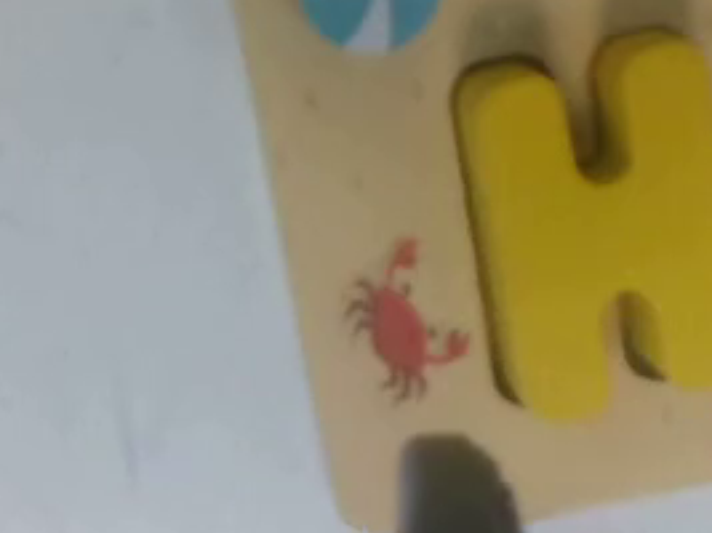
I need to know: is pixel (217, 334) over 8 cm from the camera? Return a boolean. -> true
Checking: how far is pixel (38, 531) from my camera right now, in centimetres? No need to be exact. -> 16 cm
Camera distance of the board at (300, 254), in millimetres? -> 159 mm
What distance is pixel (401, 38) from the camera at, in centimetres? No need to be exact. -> 15 cm
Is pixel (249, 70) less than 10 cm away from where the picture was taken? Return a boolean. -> false
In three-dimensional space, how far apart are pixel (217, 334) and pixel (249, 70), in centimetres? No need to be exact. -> 3 cm
